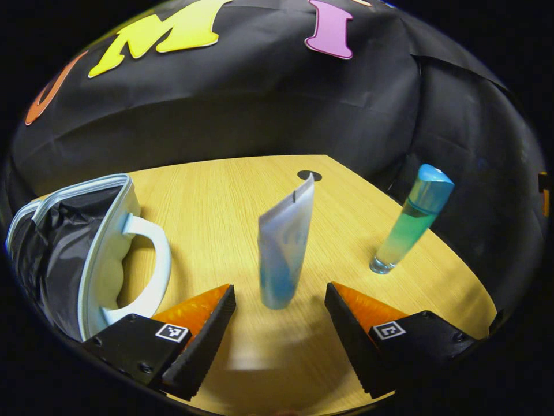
Operator: depth of the desk seen at (214, 196)
Robot: The camera is 27.9 centimetres from the desk seen at (214, 196).
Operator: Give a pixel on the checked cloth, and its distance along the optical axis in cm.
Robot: I can't spot any checked cloth.
Operator: What's the distance to pixel (206, 188) from the camera position?
Robot: It's roughly 30.0 centimetres from the lens.
